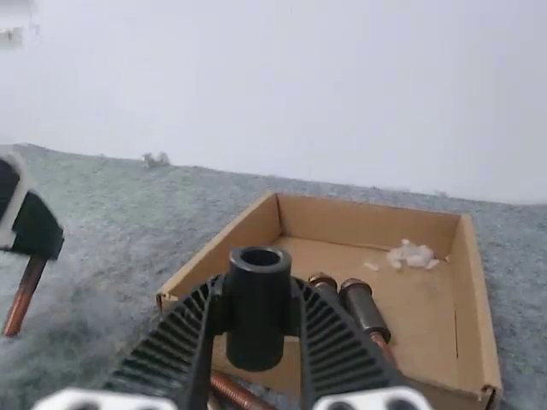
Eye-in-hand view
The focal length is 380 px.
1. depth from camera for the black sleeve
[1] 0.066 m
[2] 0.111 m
2
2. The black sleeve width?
0.018 m
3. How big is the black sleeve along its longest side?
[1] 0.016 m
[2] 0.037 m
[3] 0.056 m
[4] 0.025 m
2
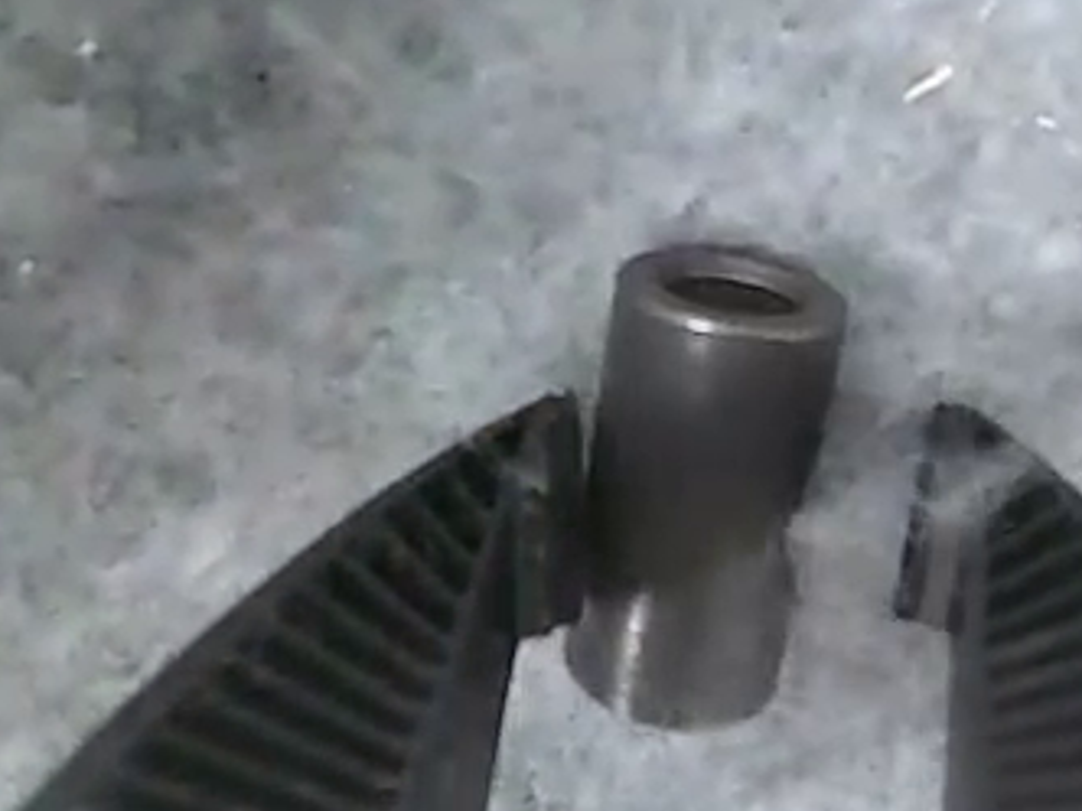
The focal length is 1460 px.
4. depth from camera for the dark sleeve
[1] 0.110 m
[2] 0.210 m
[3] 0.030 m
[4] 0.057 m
1
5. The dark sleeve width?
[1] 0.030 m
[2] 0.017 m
2
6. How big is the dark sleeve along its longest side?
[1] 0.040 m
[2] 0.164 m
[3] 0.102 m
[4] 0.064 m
1
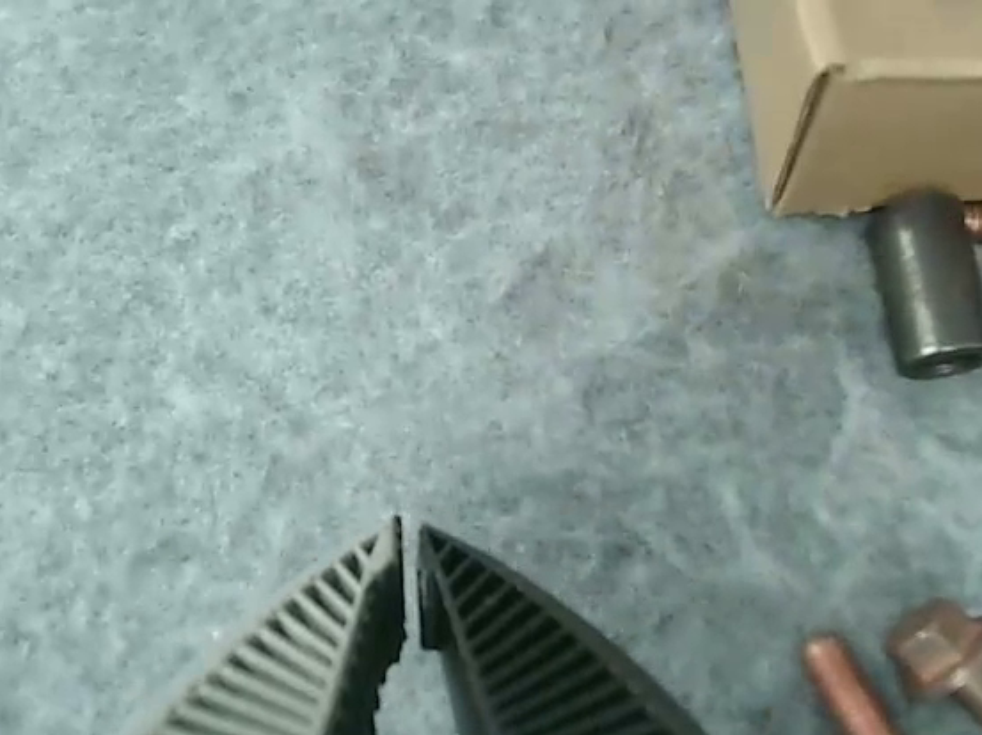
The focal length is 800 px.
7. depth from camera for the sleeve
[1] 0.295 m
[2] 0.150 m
2
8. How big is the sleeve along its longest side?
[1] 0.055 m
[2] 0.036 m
2
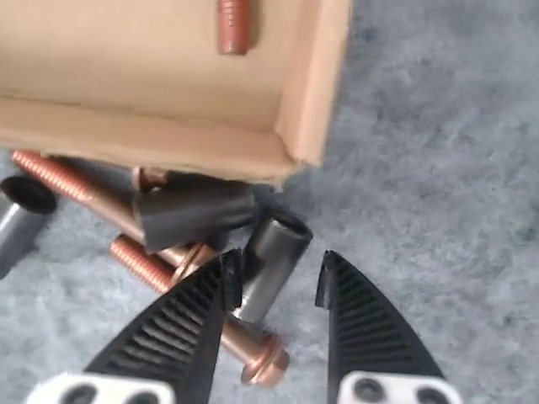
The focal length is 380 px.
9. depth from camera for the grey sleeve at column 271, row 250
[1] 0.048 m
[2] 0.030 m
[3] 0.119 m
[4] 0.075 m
3
